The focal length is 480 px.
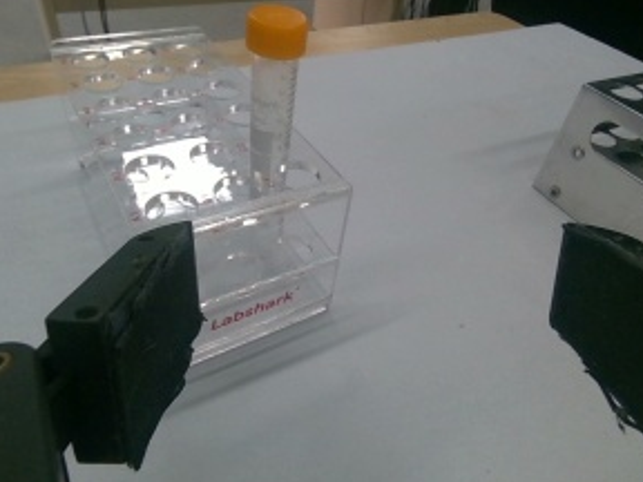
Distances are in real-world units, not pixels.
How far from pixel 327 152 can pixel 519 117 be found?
176 mm

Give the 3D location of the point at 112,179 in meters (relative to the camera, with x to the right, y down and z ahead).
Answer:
(-0.073, -0.021, 0.169)

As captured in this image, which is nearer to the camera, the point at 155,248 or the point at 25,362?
the point at 25,362

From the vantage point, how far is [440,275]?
9.82 inches

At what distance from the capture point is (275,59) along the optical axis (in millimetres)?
161

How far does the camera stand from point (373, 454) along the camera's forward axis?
17.8 cm

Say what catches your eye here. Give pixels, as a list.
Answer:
- clear rack (213,199)

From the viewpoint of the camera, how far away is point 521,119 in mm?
388

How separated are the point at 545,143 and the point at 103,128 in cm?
30.8

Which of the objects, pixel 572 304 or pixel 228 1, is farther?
pixel 228 1

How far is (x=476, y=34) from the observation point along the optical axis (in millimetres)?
570

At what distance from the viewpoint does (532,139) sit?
1.199ft

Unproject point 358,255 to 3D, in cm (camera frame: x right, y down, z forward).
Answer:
(1.9, 0.8, 25.3)

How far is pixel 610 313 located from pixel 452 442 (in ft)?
0.389

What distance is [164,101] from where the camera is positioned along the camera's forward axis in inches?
8.40

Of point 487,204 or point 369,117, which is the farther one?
point 369,117

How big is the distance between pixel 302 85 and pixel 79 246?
0.723ft

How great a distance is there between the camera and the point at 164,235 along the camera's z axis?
0.092 meters
